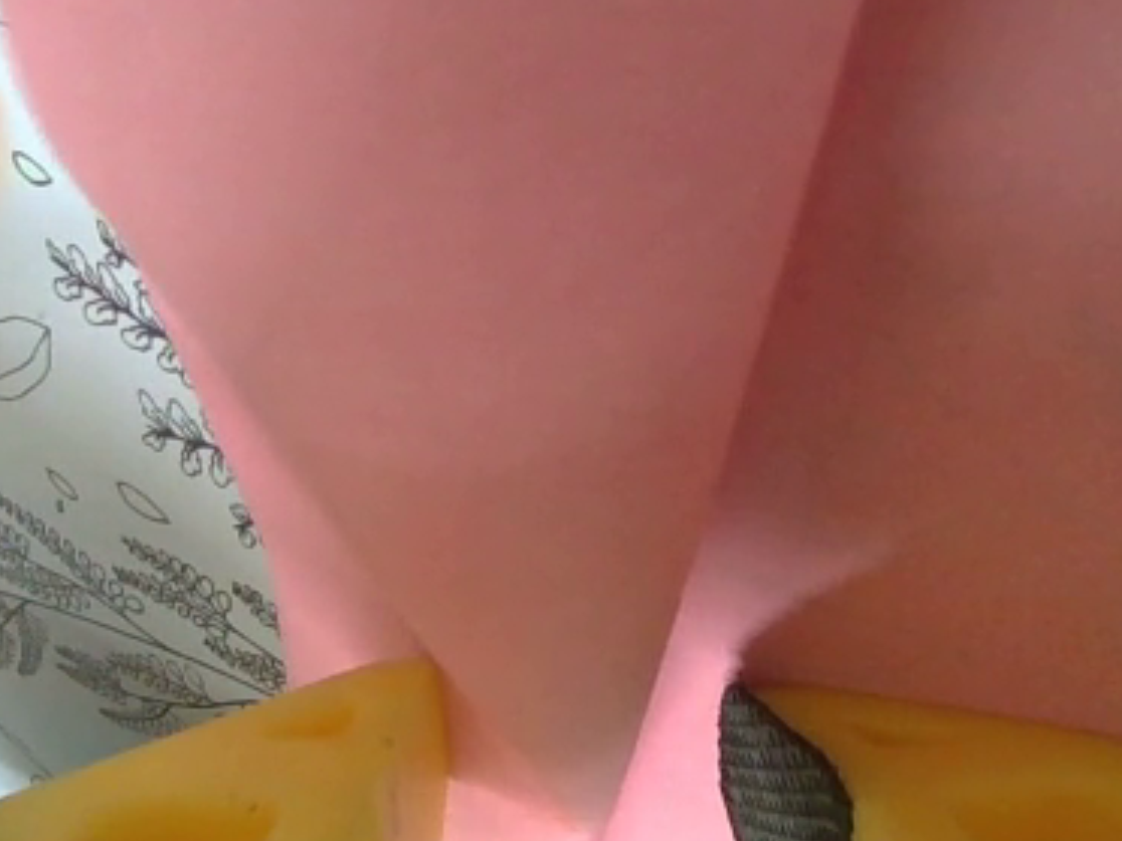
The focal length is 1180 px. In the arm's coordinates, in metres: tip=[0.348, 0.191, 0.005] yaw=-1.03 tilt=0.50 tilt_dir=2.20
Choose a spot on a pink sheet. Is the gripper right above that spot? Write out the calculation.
Pink sheet: pixel (812, 107)
Going straight down, the gripper lands at: (631, 695)
Error right in the image ~ 0.011 m
Error up in the image ~ 0.052 m
Image right, in the arm's axes = (cos(yaw), sin(yaw)) = (cos(-1.03), sin(-1.03)) = (0.515, -0.857)
Image up, in the arm's axes = (-sin(yaw), cos(yaw)) = (0.857, 0.515)
Move = error right * image right + error up * image up = 0.011 * (0.515, -0.857) + 0.052 * (0.857, 0.515) = (0.050, 0.017) m
New position = tip + move = (0.348, 0.191) + (0.050, 0.017) = (0.398, 0.208) m
Length of the move = sqrt(0.050**2 + 0.017**2) = 0.053 m
Lined up (within 0.02 m)? 0.053 >= 0.02, so no
